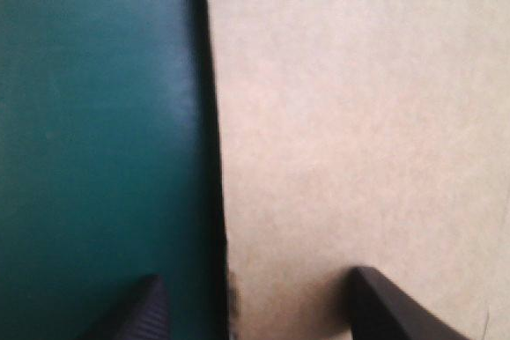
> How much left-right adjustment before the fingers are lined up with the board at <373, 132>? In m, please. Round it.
right 0.03 m
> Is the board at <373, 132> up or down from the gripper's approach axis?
up
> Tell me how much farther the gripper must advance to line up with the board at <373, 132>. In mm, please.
7 mm
